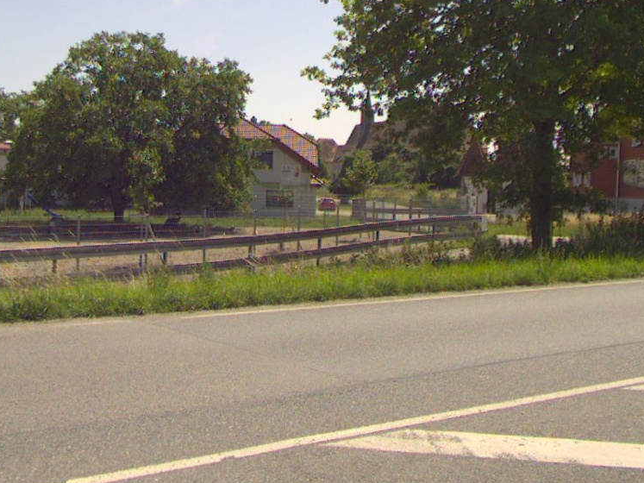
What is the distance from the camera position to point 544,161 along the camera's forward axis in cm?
2317

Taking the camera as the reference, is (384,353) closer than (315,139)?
Yes

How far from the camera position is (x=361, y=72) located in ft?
80.0

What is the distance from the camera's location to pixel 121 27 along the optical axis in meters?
47.4

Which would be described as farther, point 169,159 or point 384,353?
point 169,159

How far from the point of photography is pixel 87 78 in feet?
171

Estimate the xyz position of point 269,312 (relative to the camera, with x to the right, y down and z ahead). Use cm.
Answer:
(-64, 80, 1010)

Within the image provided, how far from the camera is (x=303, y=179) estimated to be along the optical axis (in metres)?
64.3

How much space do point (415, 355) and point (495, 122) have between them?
61.1 ft

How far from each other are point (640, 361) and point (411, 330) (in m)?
2.13

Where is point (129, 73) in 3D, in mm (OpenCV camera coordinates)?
(-10654, -8950, 45941)

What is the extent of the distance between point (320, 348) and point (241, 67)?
140ft

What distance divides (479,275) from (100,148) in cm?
3180

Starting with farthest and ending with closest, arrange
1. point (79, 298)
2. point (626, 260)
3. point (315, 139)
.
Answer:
point (315, 139) > point (626, 260) > point (79, 298)

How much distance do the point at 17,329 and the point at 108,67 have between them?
40.7m

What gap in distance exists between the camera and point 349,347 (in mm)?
8305

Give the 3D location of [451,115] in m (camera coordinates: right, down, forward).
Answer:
(3.25, -3.14, 22.75)

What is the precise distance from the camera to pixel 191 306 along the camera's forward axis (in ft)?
33.9

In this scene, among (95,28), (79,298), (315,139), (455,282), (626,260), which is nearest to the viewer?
(79,298)

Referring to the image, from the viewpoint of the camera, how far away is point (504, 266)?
15089 mm

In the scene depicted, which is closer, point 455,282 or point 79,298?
point 79,298

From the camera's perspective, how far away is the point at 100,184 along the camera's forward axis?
45.4 metres

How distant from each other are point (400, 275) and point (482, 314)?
244 cm
